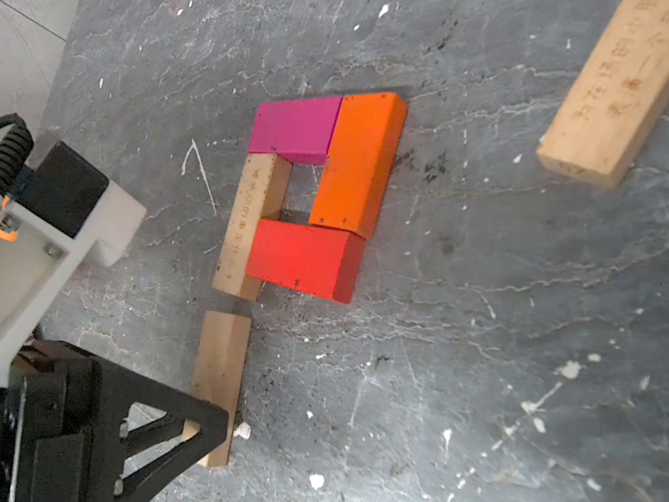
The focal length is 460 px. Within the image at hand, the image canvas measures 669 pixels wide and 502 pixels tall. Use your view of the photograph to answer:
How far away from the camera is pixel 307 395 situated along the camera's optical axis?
21.6 centimetres

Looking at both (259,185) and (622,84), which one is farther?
(259,185)

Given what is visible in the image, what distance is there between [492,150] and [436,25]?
0.070 metres

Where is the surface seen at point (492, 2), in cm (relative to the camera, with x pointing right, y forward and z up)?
(6.6, 21.2, 9.9)

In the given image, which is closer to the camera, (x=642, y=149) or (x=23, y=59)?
(x=642, y=149)

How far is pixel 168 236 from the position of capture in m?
0.319

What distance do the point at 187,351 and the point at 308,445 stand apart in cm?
10.8

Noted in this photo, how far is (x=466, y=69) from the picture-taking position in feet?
0.692

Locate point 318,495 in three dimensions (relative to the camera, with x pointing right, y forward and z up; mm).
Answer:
(-8, 200, -103)

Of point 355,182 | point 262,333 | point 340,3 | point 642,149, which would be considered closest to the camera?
point 642,149

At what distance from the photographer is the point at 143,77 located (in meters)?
0.396

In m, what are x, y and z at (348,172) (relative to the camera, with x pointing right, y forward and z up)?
(0.005, 0.216, 0.033)

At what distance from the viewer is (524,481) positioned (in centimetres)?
15.8

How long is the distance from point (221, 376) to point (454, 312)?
0.125 m

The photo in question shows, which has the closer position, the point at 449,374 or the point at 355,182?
the point at 449,374

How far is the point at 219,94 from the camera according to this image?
0.322m

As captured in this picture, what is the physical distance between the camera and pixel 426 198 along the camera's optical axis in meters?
0.206

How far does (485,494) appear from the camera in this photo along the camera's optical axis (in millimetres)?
163

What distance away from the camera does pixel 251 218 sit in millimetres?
249

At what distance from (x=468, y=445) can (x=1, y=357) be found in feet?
0.583

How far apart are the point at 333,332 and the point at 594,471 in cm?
11.1

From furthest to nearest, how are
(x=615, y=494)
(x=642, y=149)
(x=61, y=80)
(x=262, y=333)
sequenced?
(x=61, y=80) → (x=262, y=333) → (x=642, y=149) → (x=615, y=494)

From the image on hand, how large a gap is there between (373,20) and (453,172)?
99 mm
